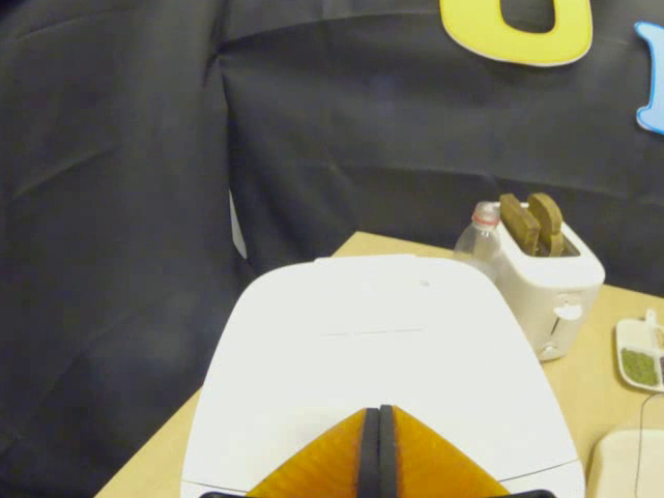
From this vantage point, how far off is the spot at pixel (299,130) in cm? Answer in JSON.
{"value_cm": 74.7}
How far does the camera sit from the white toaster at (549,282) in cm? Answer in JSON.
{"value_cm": 32.5}
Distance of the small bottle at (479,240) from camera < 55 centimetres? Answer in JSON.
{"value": true}
